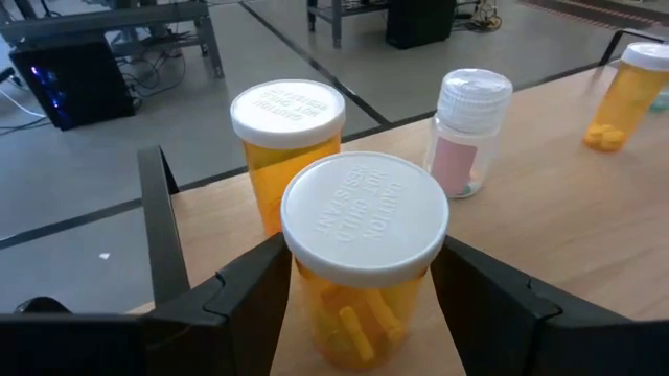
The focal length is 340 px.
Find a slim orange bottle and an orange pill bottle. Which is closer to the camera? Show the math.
Slim orange bottle: at (289, 111), depth ≈ 13.2 cm
Orange pill bottle: at (366, 205), depth ≈ 8.6 cm
Comparison: 8.6 < 13.2
Closer: orange pill bottle
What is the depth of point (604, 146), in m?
0.218
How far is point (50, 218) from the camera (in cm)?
163.3
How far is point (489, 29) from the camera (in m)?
3.538
